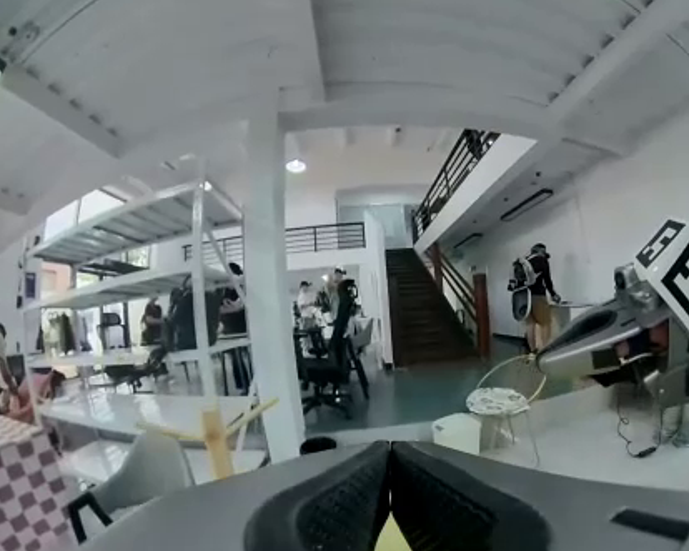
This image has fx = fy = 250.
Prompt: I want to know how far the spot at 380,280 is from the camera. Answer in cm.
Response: 347 centimetres.

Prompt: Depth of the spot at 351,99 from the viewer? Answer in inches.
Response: 70 inches.

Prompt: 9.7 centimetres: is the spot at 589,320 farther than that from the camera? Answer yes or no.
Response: Yes.

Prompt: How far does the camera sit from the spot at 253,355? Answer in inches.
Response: 61 inches.

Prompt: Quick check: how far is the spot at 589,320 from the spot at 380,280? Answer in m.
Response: 3.29 metres.

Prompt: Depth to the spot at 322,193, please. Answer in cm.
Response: 737 centimetres.

